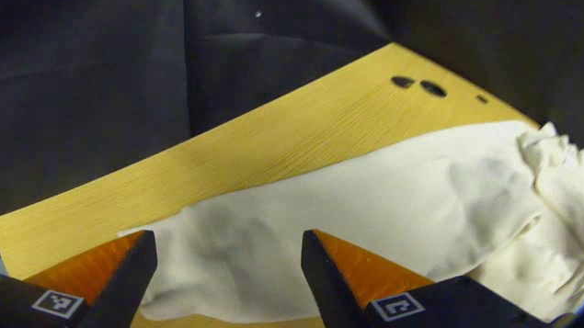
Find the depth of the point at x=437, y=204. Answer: 28.2 centimeters
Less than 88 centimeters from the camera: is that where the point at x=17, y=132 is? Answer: yep
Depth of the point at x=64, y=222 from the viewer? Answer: 18.1 centimeters
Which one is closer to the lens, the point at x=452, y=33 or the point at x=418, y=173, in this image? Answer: the point at x=418, y=173
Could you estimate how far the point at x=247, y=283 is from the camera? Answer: 18.9 centimeters
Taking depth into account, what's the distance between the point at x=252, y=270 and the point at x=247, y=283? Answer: 1.2 centimeters
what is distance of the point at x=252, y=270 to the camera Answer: 19.7 centimeters
